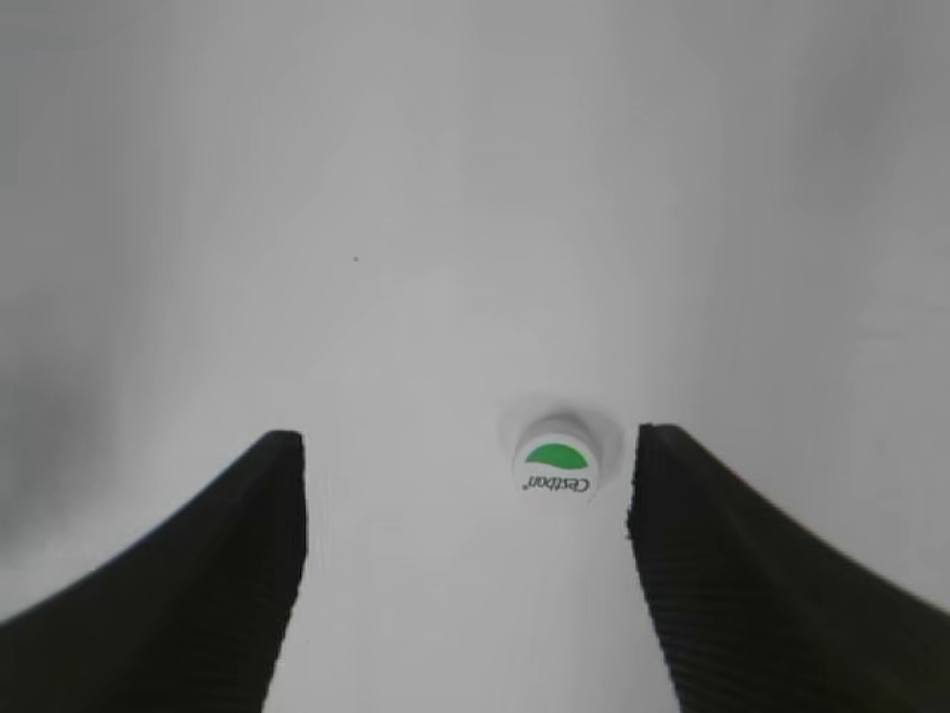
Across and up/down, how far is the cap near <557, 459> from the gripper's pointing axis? It's 3.2 cm to the right and 7.3 cm down.
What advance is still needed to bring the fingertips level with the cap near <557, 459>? The cap near <557, 459> is 11.1 cm ahead.
